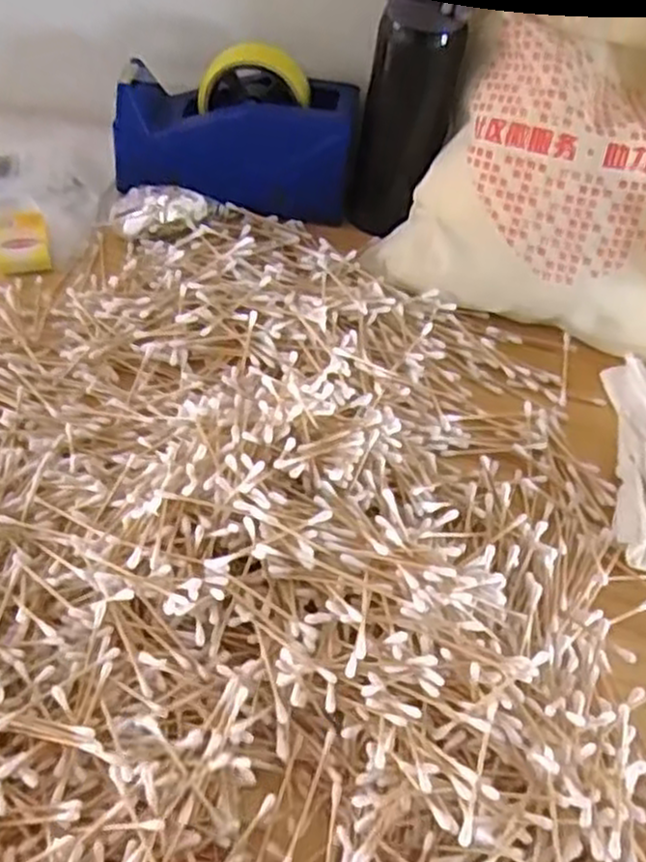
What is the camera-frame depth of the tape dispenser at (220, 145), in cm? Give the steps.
Edge pixels: (112, 134), (356, 134)
True span across the line of sight ≈ 20.4 cm
Span in the image = 356 - 112 = 244 px
Focal length ≈ 760 px
Depth = focal length * true span / span in the image = 760 * 20.4 / 244 = 63.5 cm
